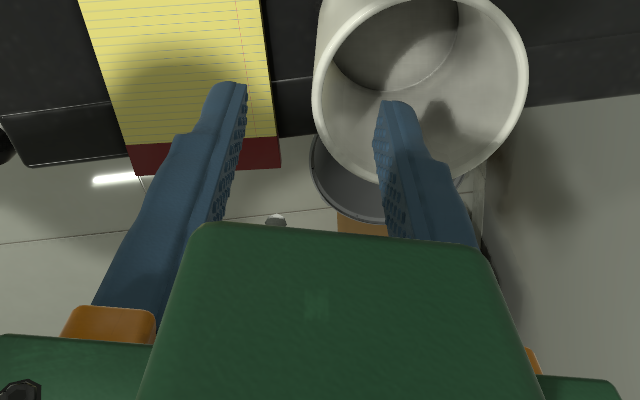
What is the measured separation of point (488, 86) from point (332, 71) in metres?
0.08

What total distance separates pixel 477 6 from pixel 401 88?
0.11m

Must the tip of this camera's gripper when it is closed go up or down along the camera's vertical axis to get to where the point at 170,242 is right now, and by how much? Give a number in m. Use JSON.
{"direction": "down", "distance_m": 0.036}

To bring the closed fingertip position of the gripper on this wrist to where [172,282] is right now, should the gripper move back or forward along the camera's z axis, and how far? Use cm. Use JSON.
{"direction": "back", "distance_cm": 8.0}

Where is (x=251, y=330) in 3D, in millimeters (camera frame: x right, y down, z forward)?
(-5, 10, 40)

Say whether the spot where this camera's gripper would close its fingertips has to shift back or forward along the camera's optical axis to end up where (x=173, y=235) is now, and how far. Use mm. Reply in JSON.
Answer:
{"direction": "back", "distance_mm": 71}

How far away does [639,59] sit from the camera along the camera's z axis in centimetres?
27.4

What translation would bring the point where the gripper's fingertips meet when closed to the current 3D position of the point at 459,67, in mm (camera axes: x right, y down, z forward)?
(72, -37, 81)

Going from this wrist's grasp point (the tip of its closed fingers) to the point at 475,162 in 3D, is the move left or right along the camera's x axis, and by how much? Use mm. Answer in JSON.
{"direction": "right", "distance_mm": 65}

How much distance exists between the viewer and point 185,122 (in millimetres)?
288

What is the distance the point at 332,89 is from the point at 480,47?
69 mm

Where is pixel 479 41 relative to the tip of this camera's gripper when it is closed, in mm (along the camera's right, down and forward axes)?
(74, -43, 57)

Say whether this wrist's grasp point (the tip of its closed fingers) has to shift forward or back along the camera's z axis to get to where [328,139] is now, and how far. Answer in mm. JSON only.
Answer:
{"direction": "forward", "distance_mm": 29}

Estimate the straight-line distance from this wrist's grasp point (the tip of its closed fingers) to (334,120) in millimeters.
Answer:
48

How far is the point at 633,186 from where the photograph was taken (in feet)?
1.67

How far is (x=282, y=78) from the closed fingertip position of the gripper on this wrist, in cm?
12.3

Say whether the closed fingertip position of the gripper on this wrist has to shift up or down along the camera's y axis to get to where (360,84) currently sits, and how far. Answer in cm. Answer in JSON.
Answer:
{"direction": "up", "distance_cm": 3.5}

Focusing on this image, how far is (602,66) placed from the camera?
27.6 centimetres

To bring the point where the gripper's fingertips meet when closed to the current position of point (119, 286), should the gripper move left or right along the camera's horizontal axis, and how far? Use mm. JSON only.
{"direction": "left", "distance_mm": 31}

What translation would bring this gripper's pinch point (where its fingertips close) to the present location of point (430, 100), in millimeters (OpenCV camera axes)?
(59, -22, 88)
